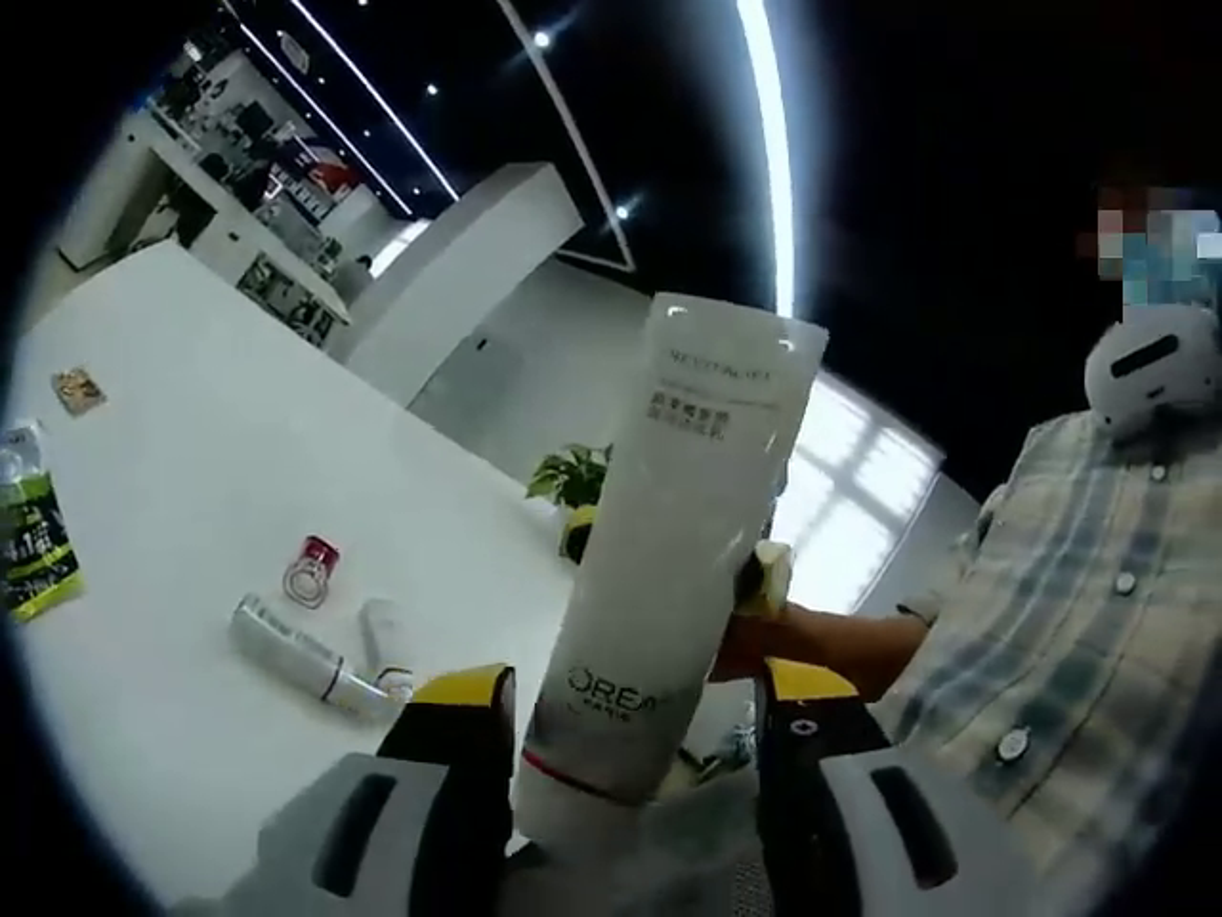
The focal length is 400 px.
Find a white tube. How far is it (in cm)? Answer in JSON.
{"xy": [707, 438], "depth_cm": 10.3}
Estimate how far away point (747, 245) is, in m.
2.31
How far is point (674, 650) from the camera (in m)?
0.09
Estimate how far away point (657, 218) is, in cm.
256.6
